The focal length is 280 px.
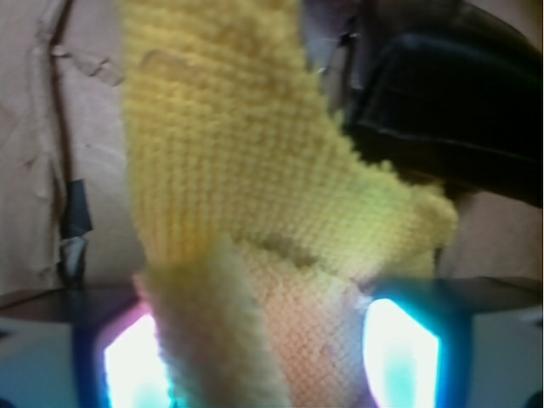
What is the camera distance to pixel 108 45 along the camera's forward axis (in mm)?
64

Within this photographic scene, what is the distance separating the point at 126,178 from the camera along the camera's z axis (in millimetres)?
69

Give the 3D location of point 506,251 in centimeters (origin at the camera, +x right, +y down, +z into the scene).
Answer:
(7.5, 1.3, 7.9)

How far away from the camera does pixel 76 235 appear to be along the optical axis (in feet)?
0.226

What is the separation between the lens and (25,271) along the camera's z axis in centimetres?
6.7

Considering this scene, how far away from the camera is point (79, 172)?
67mm

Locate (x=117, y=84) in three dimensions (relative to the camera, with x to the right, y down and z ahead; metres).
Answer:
(-0.034, -0.030, 0.066)

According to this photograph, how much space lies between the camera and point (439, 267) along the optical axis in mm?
77

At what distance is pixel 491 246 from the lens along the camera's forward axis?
7.8 centimetres

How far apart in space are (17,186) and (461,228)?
0.118 metres

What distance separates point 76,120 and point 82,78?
1.0 cm

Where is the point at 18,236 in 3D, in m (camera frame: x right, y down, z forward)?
(-0.061, 0.007, 0.066)

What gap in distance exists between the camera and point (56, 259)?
0.223 feet

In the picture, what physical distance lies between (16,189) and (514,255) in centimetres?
14.1

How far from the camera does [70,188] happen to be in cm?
6.8

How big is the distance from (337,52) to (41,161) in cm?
7.7

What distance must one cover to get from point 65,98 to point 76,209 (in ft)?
0.090
